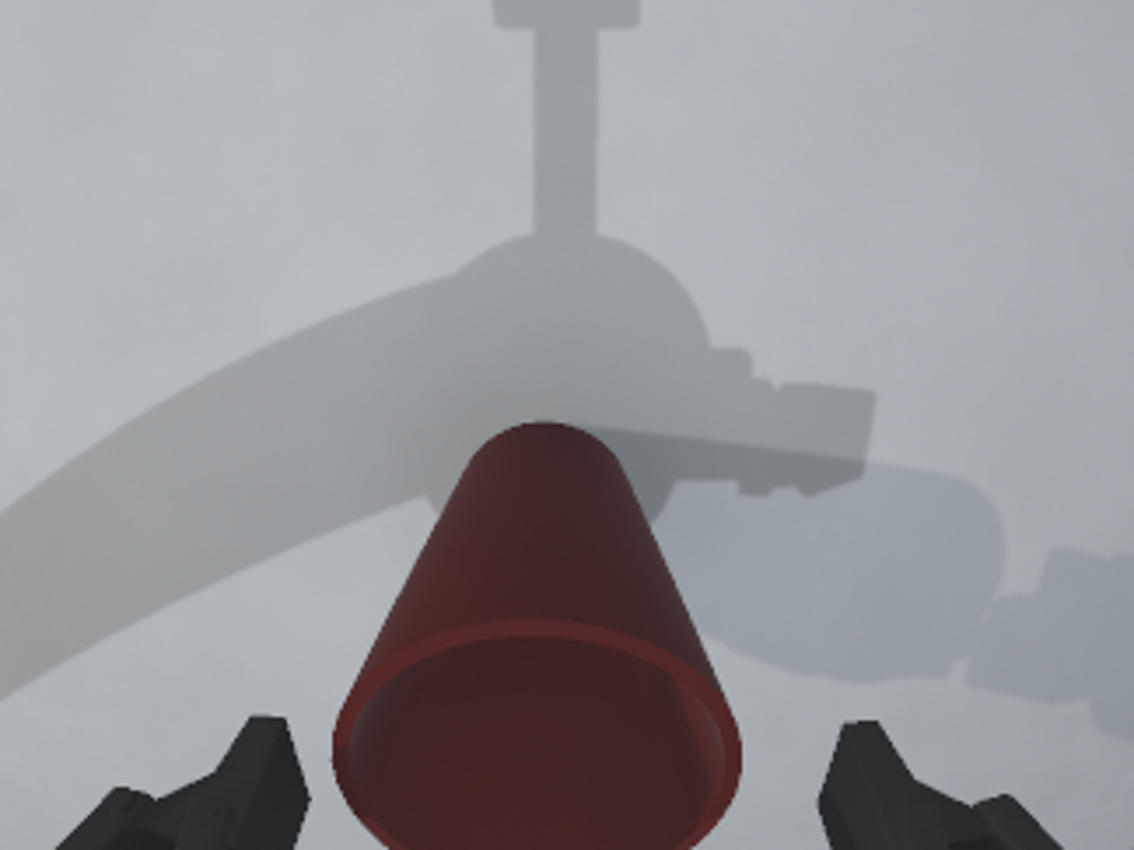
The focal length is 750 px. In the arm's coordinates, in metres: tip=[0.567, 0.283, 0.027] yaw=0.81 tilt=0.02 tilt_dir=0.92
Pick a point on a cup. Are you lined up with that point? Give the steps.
Cup: at (537, 715)
Spot straight below the gripper: (560, 509)
Gap right in the picture ≈ -0.006 m
Gap up in the picture ≈ -0.027 m
Picture right, in the arm's axes = (cos(yaw), sin(yaw)) = (cos(0.81), sin(0.81)) = (0.689, 0.724)
Picture up, in the arm's axes = (-sin(yaw), cos(yaw)) = (-0.724, 0.689)
Move = gap right × picture right + gap up × picture up = -0.006 × (0.689, 0.724) + (-0.027) × (-0.724, 0.689) = (0.015, -0.023) m
Target = tip + move = (0.567, 0.283) + (0.015, -0.023) = (0.582, 0.260) m
Distance to move = √(0.015² + (-0.023)²) = 0.027 m
Lined up (within 0.02 m)? 0.027 ≥ 0.02, so no
